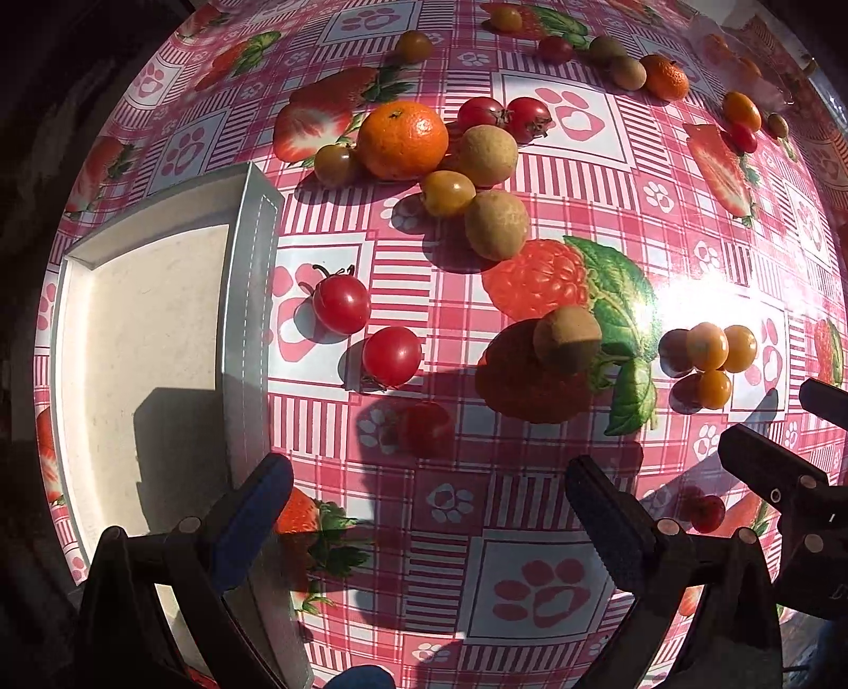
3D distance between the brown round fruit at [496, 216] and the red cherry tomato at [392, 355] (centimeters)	6.2
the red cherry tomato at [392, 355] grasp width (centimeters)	2.1
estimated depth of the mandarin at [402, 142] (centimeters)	10.7
